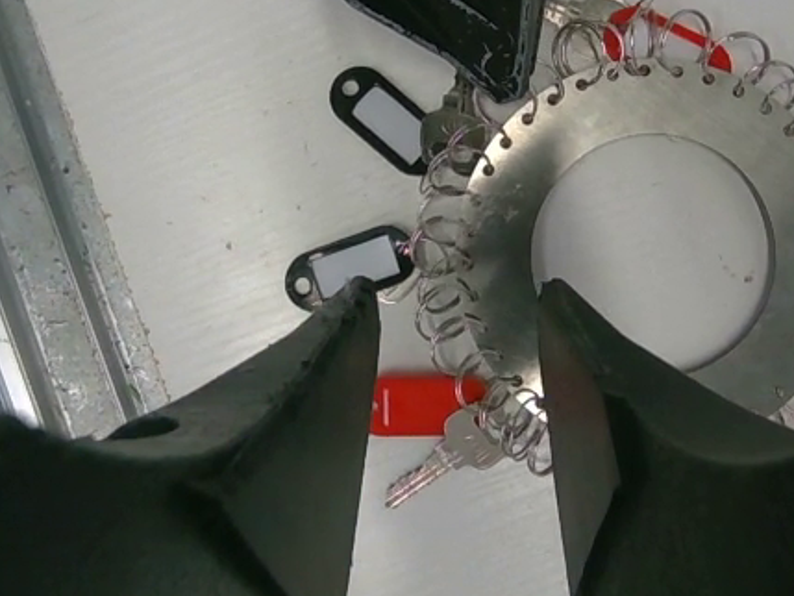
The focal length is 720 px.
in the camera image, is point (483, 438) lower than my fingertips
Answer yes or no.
yes

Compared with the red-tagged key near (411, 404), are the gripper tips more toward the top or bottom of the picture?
top

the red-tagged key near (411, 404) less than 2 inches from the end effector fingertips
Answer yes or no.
no

